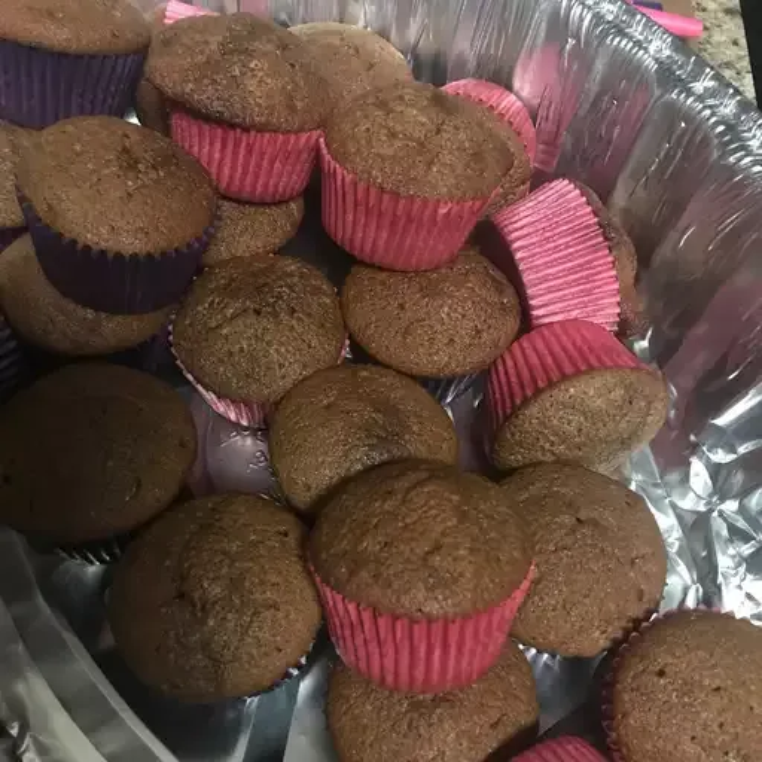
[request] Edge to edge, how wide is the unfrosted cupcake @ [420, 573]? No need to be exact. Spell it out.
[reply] seventy millimetres
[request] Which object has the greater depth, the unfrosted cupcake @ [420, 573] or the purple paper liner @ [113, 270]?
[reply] the purple paper liner
